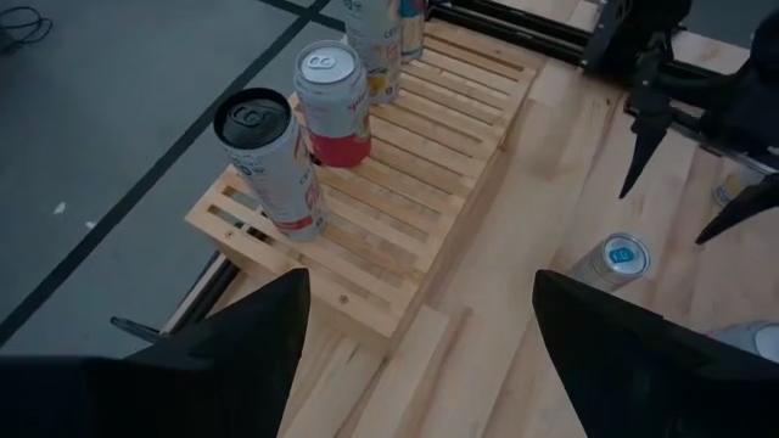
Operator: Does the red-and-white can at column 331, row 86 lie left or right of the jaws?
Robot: left
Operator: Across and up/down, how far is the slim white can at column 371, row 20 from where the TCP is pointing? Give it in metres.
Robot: left by 0.031 m, up by 0.110 m
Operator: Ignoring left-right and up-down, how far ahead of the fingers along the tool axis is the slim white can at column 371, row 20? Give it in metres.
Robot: 0.321 m
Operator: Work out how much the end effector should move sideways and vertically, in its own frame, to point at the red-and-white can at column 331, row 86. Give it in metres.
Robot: left by 0.063 m, up by 0.050 m
